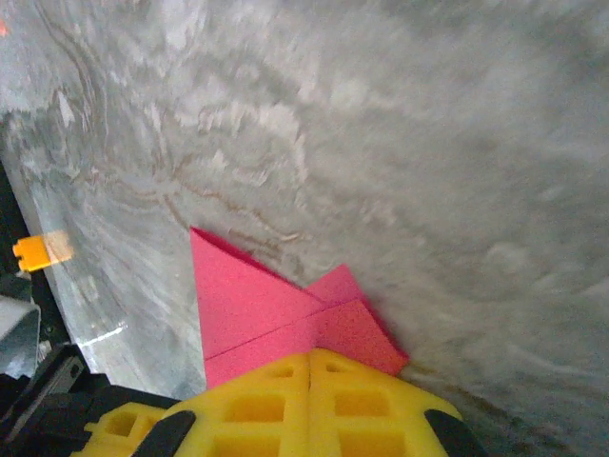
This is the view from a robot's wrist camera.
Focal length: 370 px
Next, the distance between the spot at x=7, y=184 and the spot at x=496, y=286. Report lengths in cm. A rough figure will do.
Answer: Roughly 54 cm in a straight line.
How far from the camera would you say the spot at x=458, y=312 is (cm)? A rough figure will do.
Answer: About 6 cm from the camera.
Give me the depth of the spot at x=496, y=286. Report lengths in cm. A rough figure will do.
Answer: Roughly 6 cm.
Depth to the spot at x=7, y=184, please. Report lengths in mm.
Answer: Approximately 432 mm.
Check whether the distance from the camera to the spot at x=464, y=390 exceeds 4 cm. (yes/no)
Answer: yes
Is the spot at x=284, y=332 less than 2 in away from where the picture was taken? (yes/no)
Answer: no
